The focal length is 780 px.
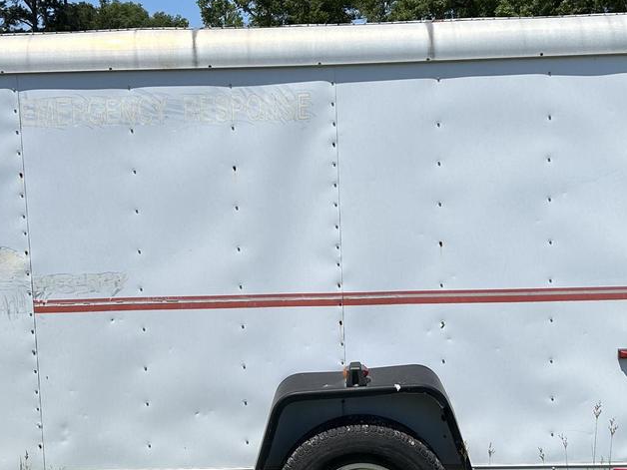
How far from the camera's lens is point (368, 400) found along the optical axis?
11.2ft

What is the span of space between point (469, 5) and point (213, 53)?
3508 cm

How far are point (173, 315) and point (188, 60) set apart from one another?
44.5 inches

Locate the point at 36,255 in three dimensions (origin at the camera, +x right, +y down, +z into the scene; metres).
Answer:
(-1.25, 0.09, 3.47)

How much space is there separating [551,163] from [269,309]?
4.55ft

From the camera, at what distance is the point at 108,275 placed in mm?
3474

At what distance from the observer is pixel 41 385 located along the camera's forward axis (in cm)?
352

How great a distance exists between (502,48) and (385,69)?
1.65 feet

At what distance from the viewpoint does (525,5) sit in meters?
32.3

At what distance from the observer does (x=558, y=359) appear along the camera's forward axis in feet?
11.2

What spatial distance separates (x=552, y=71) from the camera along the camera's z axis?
3311 millimetres

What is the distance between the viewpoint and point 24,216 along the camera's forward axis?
3.47m

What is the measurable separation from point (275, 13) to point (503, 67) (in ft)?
153

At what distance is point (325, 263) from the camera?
135 inches

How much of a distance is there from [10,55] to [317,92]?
136 cm

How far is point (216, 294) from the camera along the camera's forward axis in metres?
3.45

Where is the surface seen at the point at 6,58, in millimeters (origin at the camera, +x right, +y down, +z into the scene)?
(-1350, -777, 3372)

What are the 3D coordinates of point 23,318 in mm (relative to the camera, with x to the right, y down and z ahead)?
(-1312, 378, 3499)
